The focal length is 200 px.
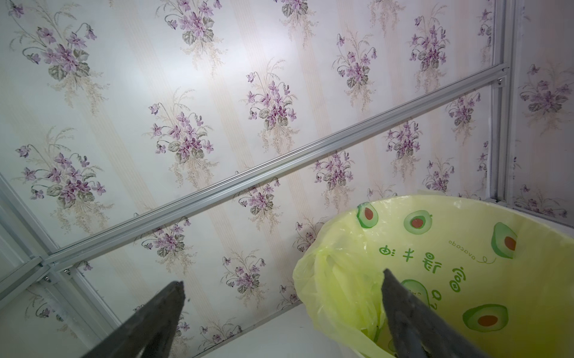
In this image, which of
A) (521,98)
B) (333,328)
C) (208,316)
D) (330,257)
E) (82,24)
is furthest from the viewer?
(521,98)

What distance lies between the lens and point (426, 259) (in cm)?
33.7

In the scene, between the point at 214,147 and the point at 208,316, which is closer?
the point at 214,147

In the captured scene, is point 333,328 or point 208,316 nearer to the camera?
point 333,328

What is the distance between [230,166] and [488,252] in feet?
1.528

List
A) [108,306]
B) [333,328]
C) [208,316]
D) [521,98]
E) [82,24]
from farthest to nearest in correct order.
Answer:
1. [521,98]
2. [208,316]
3. [108,306]
4. [82,24]
5. [333,328]

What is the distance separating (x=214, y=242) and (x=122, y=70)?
1.252ft

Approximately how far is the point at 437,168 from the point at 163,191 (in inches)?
30.68

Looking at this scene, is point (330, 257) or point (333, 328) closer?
point (333, 328)

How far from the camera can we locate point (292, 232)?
55.6 cm

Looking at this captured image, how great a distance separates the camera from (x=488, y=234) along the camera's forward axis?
0.269 m

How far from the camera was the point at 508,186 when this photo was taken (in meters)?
0.669

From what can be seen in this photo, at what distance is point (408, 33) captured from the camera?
0.521 m

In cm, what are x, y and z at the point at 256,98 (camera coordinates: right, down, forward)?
(-6.3, -16.7, 46.4)

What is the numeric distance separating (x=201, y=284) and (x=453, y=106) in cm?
84.4

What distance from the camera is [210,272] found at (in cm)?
49.8

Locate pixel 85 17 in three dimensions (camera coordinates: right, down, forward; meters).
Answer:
(-0.345, -0.261, 0.351)

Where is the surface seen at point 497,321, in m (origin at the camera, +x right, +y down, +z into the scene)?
(0.298, 0.191, 0.281)

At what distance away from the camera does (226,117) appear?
1.486 ft

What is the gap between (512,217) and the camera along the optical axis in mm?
248

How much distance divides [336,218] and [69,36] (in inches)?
21.61

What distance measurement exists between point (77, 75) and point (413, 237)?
0.651 metres

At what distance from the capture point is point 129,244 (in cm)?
43.1
